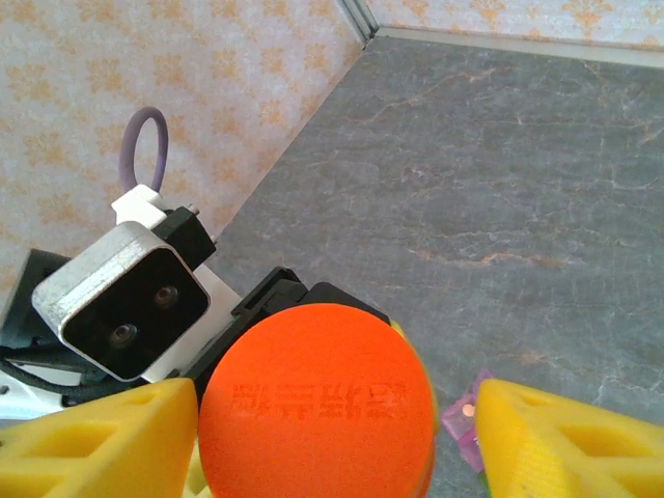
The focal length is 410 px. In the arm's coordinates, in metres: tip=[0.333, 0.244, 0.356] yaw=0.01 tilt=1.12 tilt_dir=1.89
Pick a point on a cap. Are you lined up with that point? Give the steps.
Cap: pixel (316, 410)
Spot straight below the gripper: (337, 398)
Offset right in the picture ≈ 0.001 m
Offset up in the picture ≈ -0.005 m
Picture right, in the arm's axes = (cos(yaw), sin(yaw)) = (cos(0.01), sin(0.01)) = (1.000, 0.010)
Picture up, in the arm's axes = (-sin(yaw), cos(yaw)) = (-0.010, 1.000)
Move = offset right × picture right + offset up × picture up = 0.001 × (1.000, 0.010) + (-0.005) × (-0.010, 1.000) = (0.001, -0.005) m
Target = tip + move = (0.333, 0.244) + (0.001, -0.005) = (0.334, 0.239) m
Distance to move = √(0.001² + (-0.005)²) = 0.005 m
Lined up (within 0.02 m)? 0.005 < 0.02, so yes
